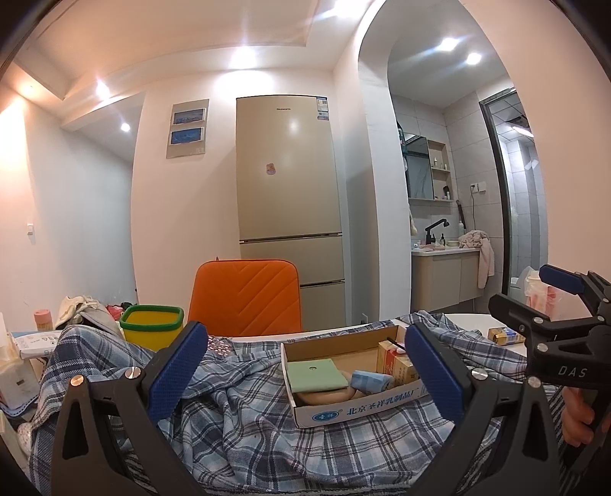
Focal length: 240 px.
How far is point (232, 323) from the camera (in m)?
0.626
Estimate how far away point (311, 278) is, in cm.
119.2
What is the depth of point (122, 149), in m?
2.275
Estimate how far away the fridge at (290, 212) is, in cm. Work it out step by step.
Physical span ≈ 51.2 cm
Endpoints: (238, 216), (339, 210)
Apparent span = √((339 - 238)² + (216 - 210)²) = 101 px
Depth = focal length · physical span / apparent span = 240 · 51.2 / 101 = 121.7 cm
